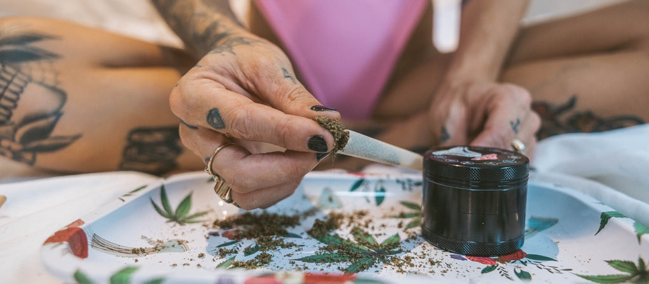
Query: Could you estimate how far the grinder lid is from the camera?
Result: 0.264 m
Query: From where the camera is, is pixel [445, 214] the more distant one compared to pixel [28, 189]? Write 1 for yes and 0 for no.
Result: 0
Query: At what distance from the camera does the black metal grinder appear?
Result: 0.265 m
